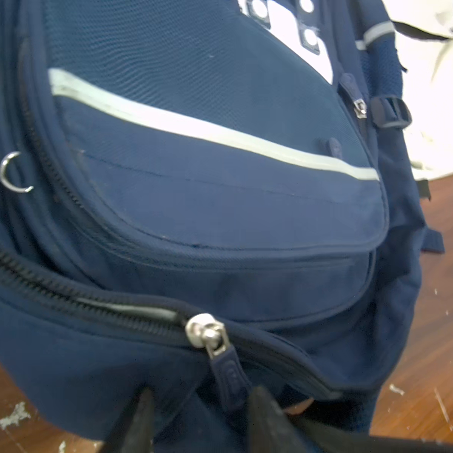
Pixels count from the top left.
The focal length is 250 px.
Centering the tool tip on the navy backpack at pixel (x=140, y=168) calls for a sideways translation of 2.1 centimetres to the left.
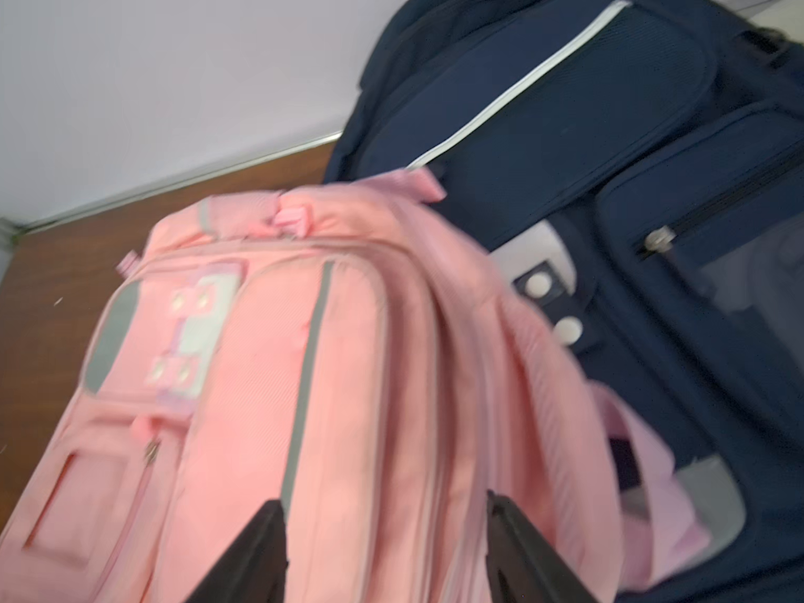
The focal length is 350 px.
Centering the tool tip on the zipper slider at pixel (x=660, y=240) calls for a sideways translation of 18.9 centimetres to the right.
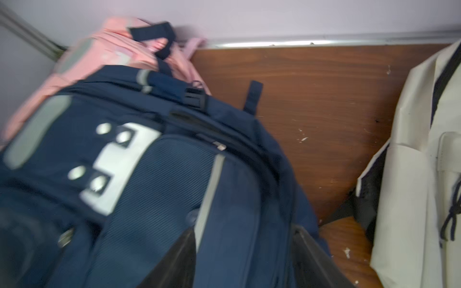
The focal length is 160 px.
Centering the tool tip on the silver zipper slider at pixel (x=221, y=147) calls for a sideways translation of 1.0 centimetres to the left.
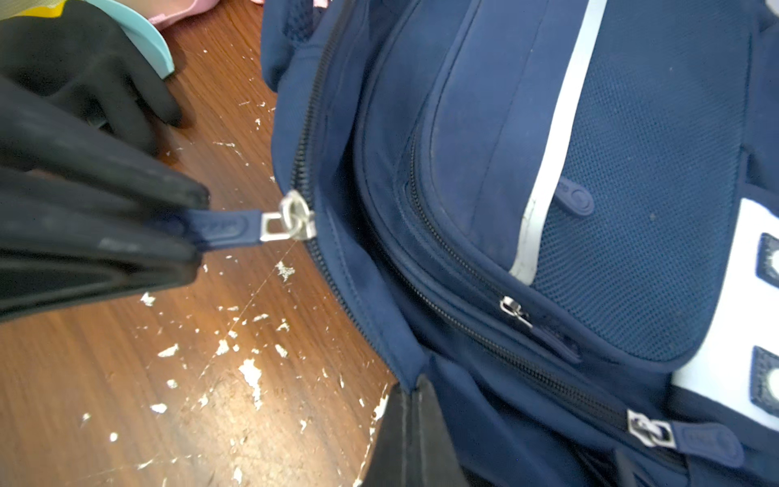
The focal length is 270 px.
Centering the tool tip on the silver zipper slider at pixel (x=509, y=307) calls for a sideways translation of 5.2 centimetres to the right.
